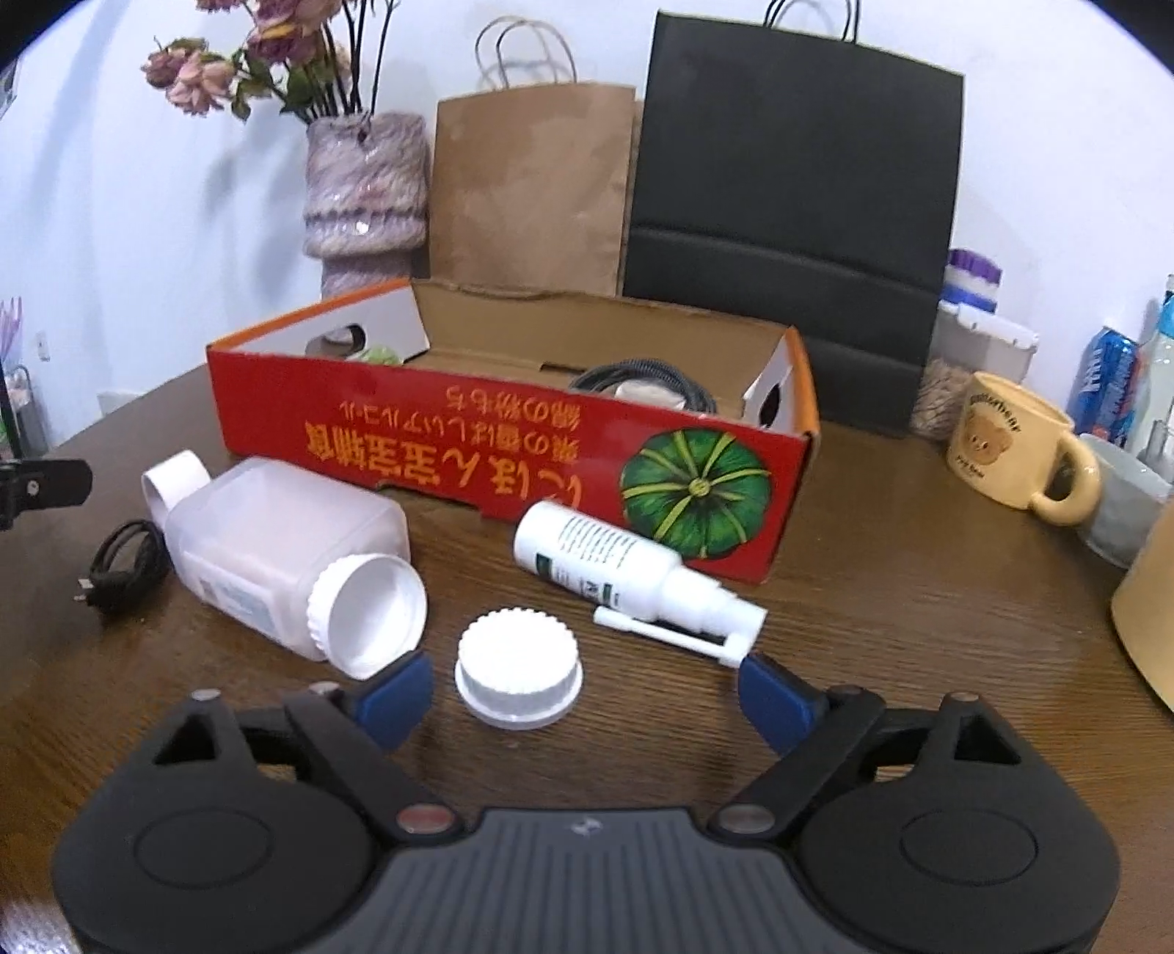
Query: To pick up the white spray bottle at [624, 564], how wide is it across? Tell me briefly.
Result: My estimate is 3.4 cm.
Query: Judging by the image, how wide do you think the white ribbed cap at [517, 679] is? Tell me briefly.
Result: Around 4.0 cm across.
Query: Roughly how long would you say the white spray bottle at [624, 564] is? Tell me briefly.
Result: I'd say 9.8 cm.
Query: If you measured straight from the red cardboard box at [513, 455] to the yellow bear mug at [1015, 450] with a ruler, what would you get? Tell me briefly.
Result: It's about 34.9 cm.
Query: Length of the straight line joining the vase at [367, 191] and the translucent white jar at [279, 543]? Tell me briefly.
Result: About 41.4 cm apart.
